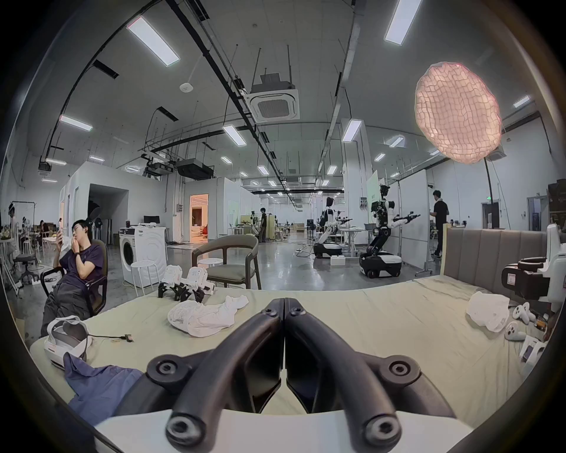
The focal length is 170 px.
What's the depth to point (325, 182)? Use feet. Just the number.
24.4
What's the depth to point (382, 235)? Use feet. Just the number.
8.0
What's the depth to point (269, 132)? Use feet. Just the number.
21.2
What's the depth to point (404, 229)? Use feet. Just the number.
9.5
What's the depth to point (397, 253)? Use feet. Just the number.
10.3
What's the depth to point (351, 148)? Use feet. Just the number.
18.7
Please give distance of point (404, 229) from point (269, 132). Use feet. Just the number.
20.5
